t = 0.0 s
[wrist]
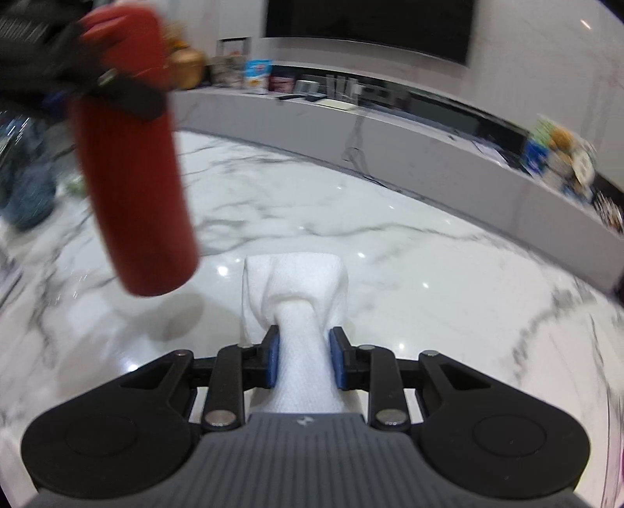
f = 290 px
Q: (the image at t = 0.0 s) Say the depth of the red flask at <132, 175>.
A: Approx. 12 centimetres
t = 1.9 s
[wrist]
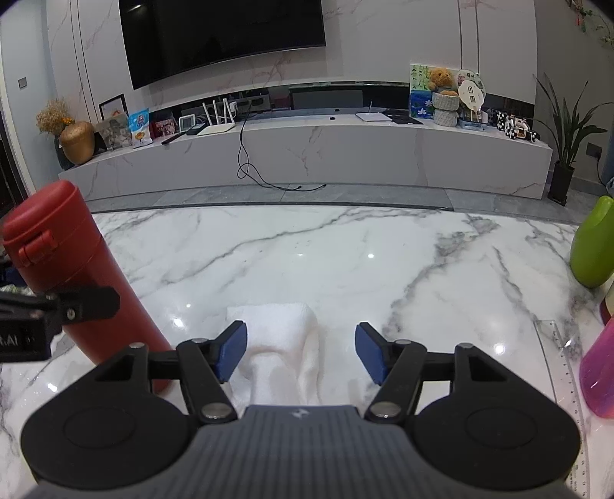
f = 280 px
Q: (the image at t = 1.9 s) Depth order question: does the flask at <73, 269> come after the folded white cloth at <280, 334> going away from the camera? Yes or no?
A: No
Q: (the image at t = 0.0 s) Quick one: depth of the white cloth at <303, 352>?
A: Approx. 12 centimetres
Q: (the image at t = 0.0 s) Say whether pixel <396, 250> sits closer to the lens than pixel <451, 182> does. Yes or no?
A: Yes
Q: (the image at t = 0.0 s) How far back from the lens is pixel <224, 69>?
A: Approx. 163 centimetres
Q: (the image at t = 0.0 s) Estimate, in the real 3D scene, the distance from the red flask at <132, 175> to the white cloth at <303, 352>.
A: Approx. 11 centimetres
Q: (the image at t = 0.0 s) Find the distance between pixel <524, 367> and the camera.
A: Approx. 19 centimetres
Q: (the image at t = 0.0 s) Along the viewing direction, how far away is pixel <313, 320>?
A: Approx. 13 centimetres
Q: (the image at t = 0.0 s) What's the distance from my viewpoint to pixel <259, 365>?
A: Approx. 9 centimetres
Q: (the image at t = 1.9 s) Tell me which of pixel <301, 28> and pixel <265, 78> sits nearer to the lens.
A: Pixel <301, 28>
